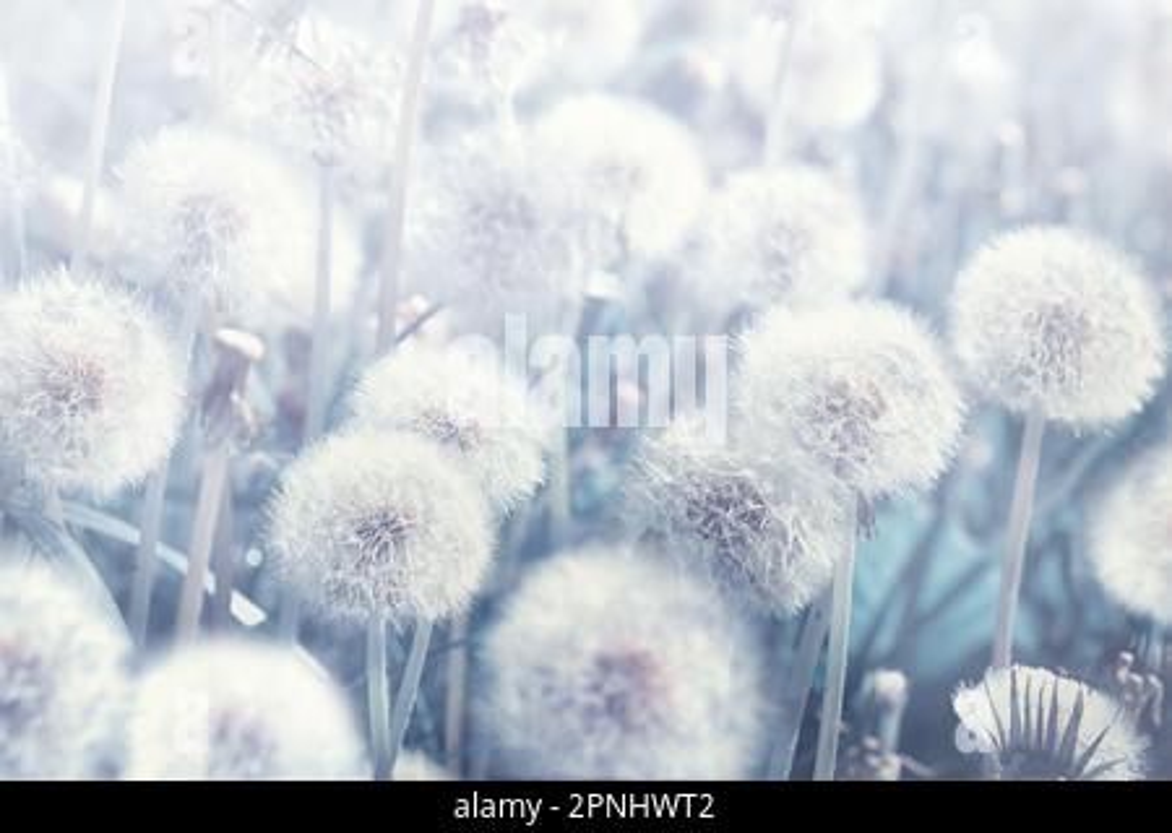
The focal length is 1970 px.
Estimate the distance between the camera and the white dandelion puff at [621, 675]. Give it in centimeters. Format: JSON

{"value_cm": 35.8}

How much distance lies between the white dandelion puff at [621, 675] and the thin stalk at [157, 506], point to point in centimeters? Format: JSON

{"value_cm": 10.4}

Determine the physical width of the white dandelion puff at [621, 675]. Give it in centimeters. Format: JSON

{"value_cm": 4.1}

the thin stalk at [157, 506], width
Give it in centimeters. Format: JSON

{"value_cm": 0.4}

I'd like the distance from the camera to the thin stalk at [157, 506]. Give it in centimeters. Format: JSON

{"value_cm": 39.5}

